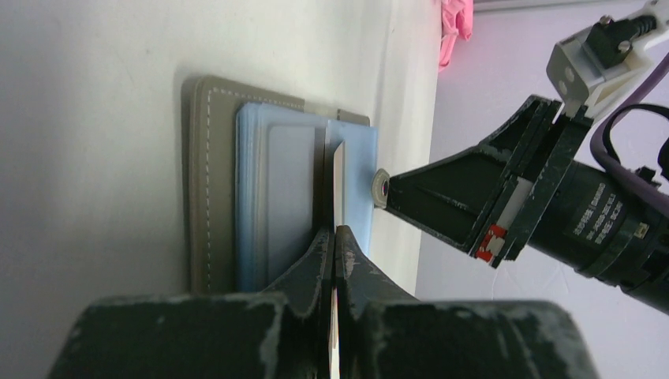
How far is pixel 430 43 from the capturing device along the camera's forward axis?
1.718 ft

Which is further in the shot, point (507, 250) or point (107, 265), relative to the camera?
point (507, 250)

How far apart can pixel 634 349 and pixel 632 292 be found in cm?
49.5

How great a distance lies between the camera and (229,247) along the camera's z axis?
0.351 feet

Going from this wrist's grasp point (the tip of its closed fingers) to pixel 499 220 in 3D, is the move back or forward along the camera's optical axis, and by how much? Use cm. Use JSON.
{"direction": "forward", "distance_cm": 3.2}

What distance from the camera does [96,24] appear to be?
64mm

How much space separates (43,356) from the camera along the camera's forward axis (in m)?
0.06

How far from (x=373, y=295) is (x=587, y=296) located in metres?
0.64

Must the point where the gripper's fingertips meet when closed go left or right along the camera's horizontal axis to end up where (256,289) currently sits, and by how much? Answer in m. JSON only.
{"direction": "left", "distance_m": 0.026}

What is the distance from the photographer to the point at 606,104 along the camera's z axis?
0.629 ft

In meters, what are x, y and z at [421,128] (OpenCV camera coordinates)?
(0.119, -0.091, 0.496)

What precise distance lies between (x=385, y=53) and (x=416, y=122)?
7.87 inches

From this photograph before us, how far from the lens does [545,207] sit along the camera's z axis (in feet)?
0.56

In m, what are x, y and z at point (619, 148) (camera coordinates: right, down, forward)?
(0.486, -0.074, 0.586)

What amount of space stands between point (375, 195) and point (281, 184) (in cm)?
9.9

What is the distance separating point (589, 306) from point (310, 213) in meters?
0.61

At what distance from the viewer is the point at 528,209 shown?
0.568 feet

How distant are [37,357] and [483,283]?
2.138 feet

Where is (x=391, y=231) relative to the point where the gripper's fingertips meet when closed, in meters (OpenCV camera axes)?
(0.056, 0.024, 0.207)

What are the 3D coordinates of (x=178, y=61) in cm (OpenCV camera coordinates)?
(-3.9, -3.2, 8.3)

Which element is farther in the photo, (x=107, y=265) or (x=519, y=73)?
(x=519, y=73)

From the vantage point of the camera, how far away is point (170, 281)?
85 mm

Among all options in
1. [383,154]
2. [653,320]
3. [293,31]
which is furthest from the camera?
[653,320]

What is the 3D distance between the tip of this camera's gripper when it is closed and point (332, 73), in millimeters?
82

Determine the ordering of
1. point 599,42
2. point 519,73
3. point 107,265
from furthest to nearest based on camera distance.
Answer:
1. point 519,73
2. point 599,42
3. point 107,265

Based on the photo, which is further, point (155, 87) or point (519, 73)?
point (519, 73)

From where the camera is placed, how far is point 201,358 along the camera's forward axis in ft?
0.10
